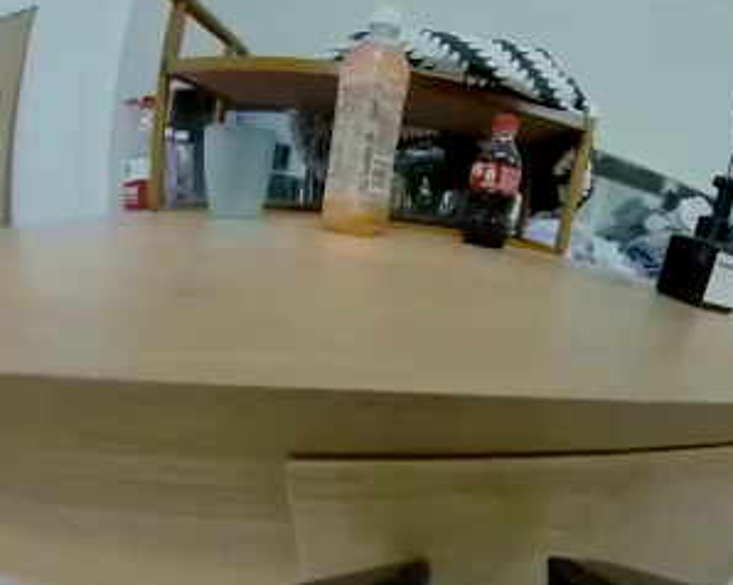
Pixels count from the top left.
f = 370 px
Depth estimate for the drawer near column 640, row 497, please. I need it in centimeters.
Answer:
It's about 8.1 centimeters away.
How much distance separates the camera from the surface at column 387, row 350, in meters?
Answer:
Somewhere near 0.100 meters.
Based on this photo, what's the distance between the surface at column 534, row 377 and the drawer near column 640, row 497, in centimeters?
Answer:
Around 5.9 centimeters.
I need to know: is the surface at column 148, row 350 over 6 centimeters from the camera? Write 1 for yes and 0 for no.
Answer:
1
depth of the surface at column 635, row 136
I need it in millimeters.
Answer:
It's 916 millimeters away.
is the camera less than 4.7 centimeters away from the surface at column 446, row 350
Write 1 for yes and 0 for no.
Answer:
0
